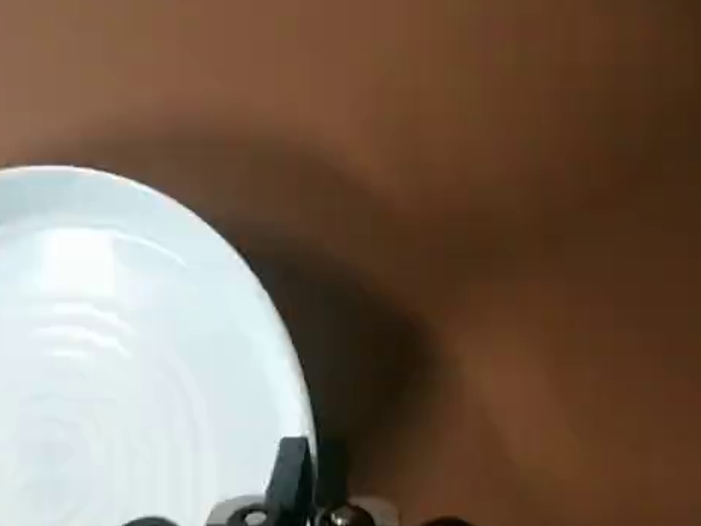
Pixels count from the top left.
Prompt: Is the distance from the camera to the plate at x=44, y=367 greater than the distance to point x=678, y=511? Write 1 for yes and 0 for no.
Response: 0

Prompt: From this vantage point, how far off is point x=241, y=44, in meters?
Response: ~0.214 meters

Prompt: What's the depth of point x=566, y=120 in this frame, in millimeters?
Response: ~219 millimeters

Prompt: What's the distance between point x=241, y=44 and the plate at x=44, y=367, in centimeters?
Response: ~13.0 centimeters

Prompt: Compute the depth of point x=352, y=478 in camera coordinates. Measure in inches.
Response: ~8.4 inches

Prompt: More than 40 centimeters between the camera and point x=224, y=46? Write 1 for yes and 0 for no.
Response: 0

